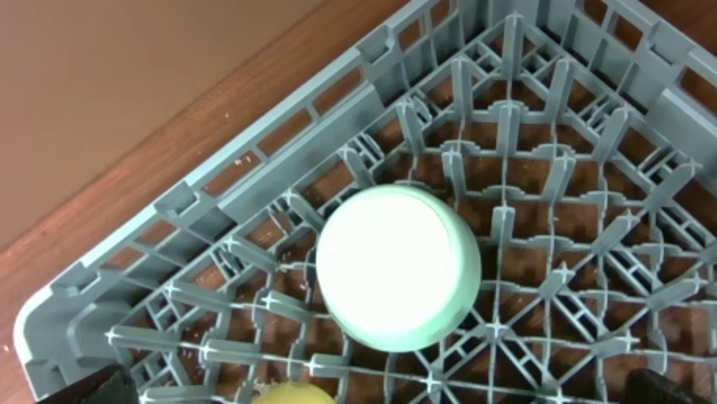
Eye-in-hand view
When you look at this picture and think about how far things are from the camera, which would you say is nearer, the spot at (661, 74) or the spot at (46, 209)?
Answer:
the spot at (661, 74)
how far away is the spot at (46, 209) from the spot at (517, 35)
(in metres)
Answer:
about 0.478 m
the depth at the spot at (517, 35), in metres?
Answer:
about 0.419 m
